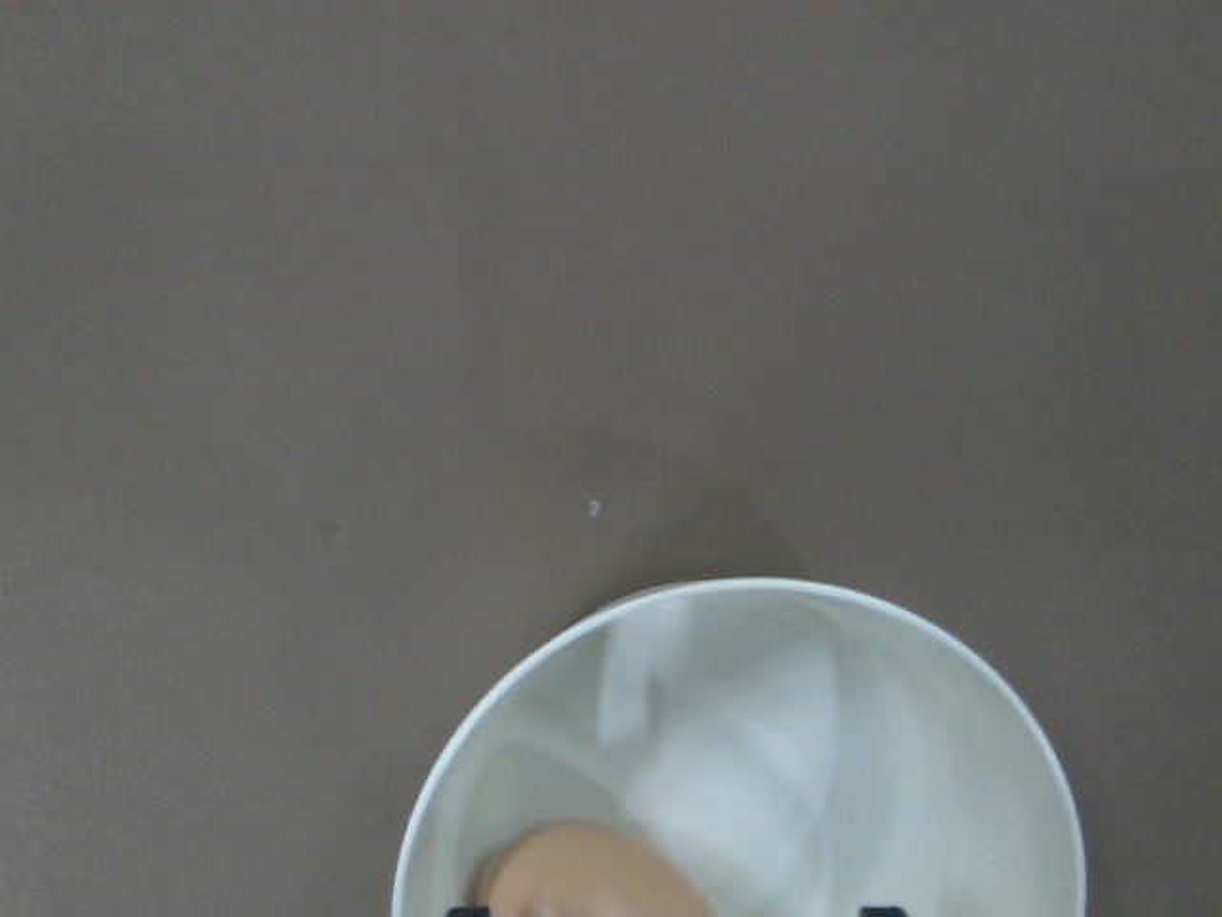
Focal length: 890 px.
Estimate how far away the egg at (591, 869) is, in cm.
19.8
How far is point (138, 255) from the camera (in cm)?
17.8
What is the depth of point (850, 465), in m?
0.192
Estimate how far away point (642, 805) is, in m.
0.198
